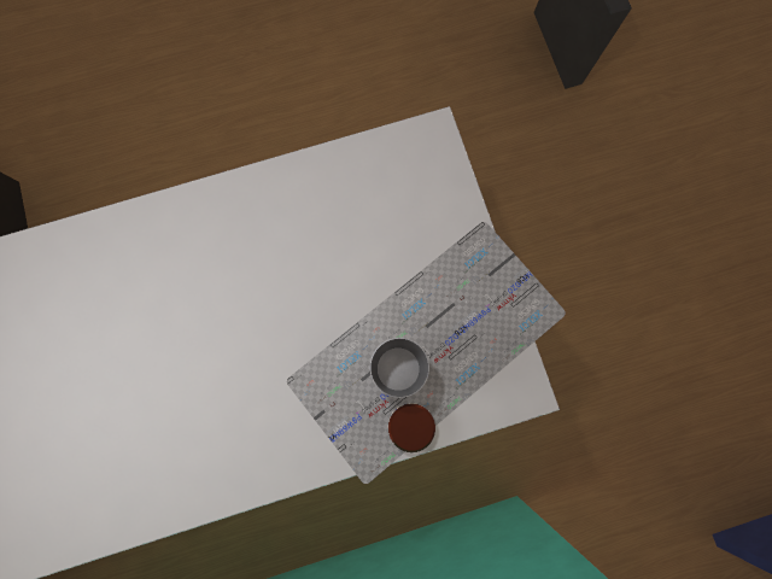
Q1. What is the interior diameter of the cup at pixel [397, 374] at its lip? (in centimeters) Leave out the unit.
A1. 9.4

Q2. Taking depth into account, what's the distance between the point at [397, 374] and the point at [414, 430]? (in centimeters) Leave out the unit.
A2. 10.7

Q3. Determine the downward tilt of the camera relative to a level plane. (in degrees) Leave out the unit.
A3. 80

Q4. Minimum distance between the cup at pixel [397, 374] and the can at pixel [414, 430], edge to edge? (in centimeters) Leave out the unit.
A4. 2.1

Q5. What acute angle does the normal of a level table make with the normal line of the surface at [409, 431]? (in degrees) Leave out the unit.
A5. 0

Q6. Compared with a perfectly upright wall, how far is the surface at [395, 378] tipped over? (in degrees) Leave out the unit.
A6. 90

